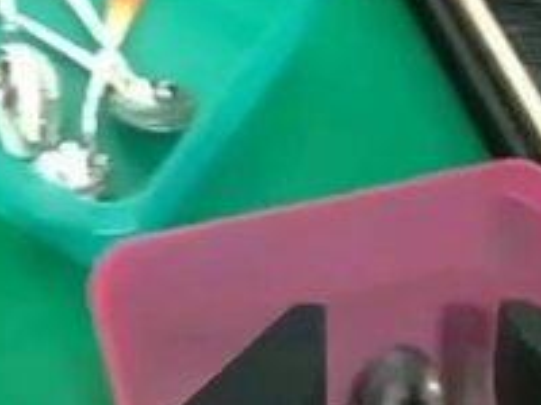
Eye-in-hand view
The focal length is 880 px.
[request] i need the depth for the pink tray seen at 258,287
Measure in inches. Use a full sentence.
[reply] Looking through the camera, the pink tray seen at 258,287 is about 13.9 inches away.
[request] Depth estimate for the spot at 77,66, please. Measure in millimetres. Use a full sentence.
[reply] From the viewpoint of this photo, the spot at 77,66 is 422 millimetres away.
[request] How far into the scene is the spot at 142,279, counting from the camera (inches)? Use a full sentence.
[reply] The range from the camera to the spot at 142,279 is 12.4 inches.
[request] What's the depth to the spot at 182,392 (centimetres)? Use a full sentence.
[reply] The range from the camera to the spot at 182,392 is 34.8 centimetres.
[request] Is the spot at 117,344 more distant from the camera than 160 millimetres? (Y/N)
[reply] Y
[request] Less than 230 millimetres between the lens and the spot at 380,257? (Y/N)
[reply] N
